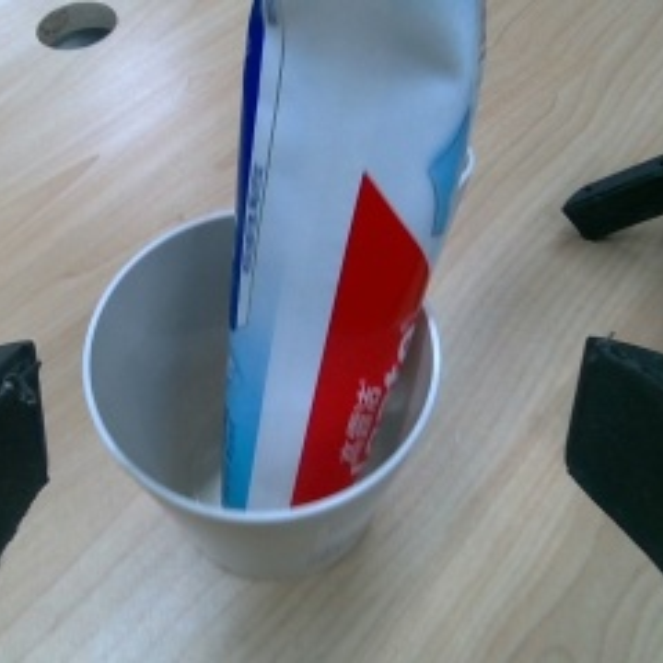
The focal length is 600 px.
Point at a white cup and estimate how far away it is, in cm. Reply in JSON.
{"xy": [156, 343], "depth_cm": 15.8}
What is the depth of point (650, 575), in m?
0.19
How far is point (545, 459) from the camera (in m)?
0.21
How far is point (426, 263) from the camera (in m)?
0.11
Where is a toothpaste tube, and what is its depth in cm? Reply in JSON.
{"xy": [363, 64], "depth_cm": 9.4}
